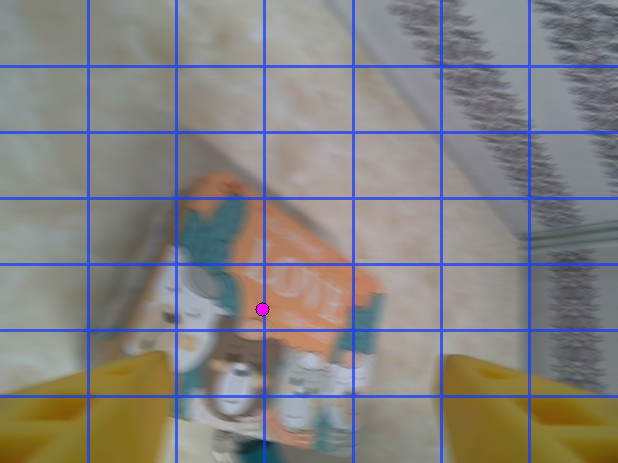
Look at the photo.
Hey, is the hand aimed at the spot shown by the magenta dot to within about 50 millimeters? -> no
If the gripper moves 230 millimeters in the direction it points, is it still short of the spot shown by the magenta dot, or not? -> no
